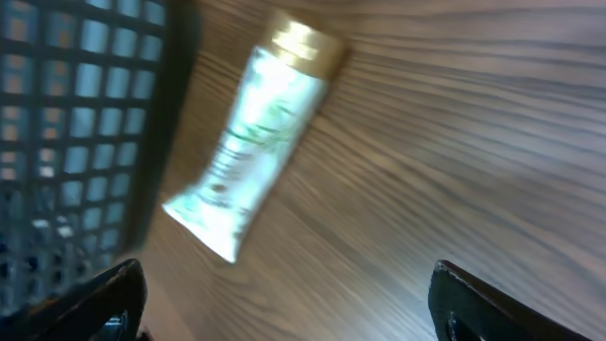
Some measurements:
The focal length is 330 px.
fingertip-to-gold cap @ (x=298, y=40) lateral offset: 0.7 cm to the right
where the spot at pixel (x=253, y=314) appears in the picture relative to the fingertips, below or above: Below
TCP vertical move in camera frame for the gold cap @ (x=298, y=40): Up
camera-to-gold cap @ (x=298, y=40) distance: 19.0 cm
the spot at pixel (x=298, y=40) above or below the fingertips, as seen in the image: Above
